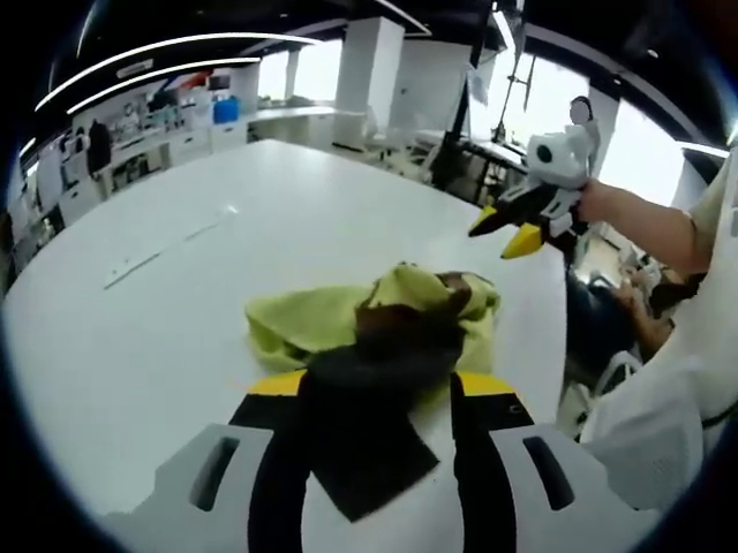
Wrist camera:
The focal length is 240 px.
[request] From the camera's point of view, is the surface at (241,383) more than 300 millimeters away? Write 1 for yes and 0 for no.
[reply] 0
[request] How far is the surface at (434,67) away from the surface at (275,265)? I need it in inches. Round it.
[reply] 180 inches
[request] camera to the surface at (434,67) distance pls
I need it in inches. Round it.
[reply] 119 inches
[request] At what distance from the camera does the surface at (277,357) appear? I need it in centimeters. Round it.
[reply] 19 centimeters
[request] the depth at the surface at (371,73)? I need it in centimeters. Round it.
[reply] 286 centimeters
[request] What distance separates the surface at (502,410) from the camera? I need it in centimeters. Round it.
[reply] 7 centimeters
